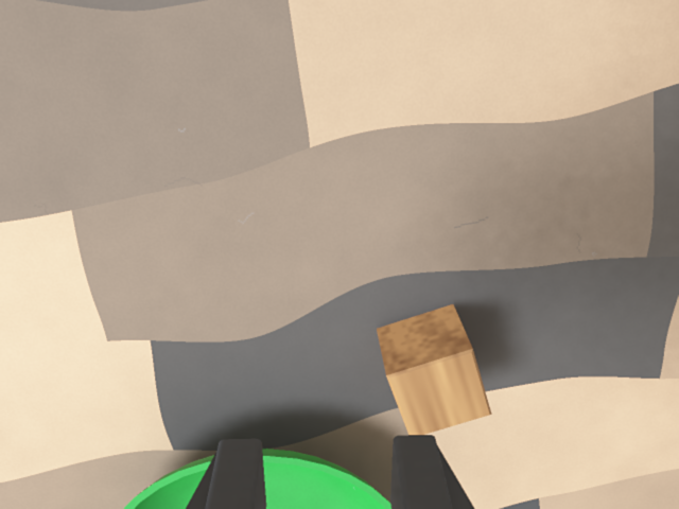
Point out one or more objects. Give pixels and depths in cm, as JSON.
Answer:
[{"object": "cube", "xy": [433, 371], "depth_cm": 19.9}]

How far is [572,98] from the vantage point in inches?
7.55

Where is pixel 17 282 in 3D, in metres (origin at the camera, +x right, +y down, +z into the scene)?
(-0.109, 0.009, 0.208)

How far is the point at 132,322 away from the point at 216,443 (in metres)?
0.06

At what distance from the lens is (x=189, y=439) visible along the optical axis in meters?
0.24

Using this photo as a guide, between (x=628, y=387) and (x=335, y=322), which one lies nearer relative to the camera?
(x=335, y=322)

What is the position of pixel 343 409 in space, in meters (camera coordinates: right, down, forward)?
(0.001, 0.061, 0.242)

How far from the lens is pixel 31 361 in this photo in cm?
22.2

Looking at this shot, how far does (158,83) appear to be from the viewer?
18.2 cm

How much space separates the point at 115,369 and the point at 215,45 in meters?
0.12

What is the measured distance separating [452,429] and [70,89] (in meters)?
0.19

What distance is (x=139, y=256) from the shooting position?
0.677 ft

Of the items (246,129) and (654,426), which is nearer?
(246,129)

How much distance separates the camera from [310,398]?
0.781 ft

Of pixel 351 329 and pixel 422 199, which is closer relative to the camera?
pixel 422 199

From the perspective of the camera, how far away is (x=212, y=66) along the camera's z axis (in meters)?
0.18

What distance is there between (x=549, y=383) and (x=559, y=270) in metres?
0.05

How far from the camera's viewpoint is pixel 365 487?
224 millimetres
